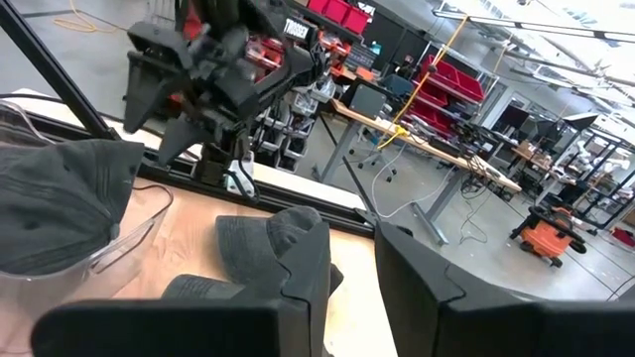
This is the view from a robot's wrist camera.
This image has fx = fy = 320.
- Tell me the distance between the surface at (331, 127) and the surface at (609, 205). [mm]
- About 4098 millimeters, straight-line.
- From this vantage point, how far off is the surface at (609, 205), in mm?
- About 4497 millimeters from the camera.
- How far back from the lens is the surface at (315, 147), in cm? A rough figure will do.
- Somewhere near 348 centimeters.
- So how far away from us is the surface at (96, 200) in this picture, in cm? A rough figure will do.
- 29 centimeters, roughly.
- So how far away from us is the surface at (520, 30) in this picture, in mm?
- The surface at (520, 30) sits about 4659 millimeters away.
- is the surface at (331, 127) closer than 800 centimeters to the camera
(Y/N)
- Y
